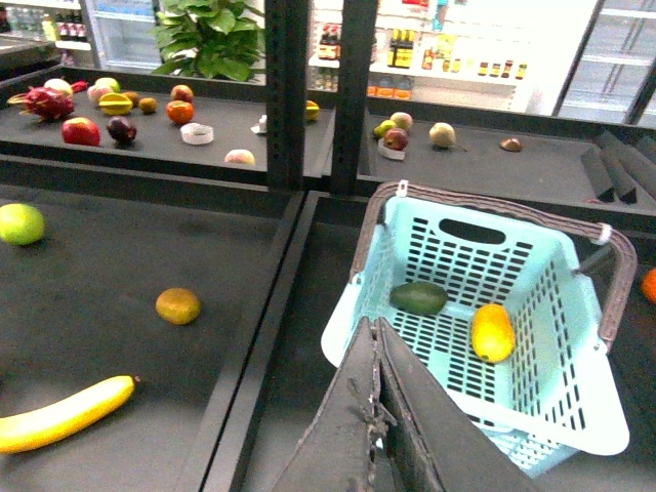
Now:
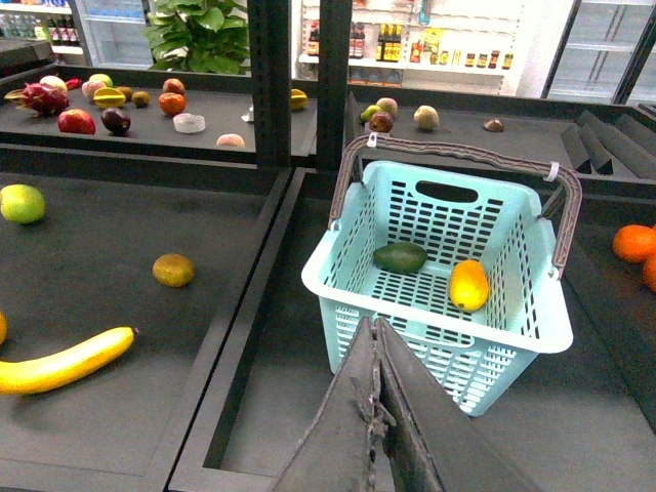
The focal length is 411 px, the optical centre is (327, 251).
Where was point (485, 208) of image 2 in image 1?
[512, 251]
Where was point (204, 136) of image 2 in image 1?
[212, 149]
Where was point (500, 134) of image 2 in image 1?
[518, 154]
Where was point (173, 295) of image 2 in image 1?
[178, 334]
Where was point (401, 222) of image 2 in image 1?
[421, 260]
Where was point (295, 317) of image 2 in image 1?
[307, 364]
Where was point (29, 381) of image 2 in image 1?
[18, 440]
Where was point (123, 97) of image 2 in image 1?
[130, 103]
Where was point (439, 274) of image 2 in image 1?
[459, 316]
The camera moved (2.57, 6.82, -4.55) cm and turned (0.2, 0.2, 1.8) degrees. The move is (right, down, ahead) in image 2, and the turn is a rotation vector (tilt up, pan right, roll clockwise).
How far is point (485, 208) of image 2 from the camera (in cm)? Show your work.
Same point in image 1: (512, 251)
Lens distortion: small
Corrected for the turn = (512, 251) rotated by (-0.2, -0.2, -1.8) degrees = (510, 247)
Shift in y = 247 - 208 = 39 px
Pixels from centre = 247 - 251 = -4 px
Depth = (focal length * move down - pixels from centre * move ahead) / shift = (411 * 6.82 - (-4) * (-4.55)) / 39 = (2803.02 - 18.2) / 39 = 2784.82 / 39 = 71.4 cm
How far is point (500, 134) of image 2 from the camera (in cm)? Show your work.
Same point in image 1: (518, 154)
Lens distortion: small
Corrected for the turn = (518, 154) rotated by (-0.2, -0.2, -1.8) degrees = (513, 150)
Shift in y = 150 - 134 = 16 px
Pixels from centre = 150 - 251 = -101 px
Depth = (focal length * move down - pixels from centre * move ahead) / shift = (411 * 6.82 - (-101) * (-4.55)) / 16 = (2803.02 - 459.55) / 16 = 2343.47 / 16 = 146.5 cm
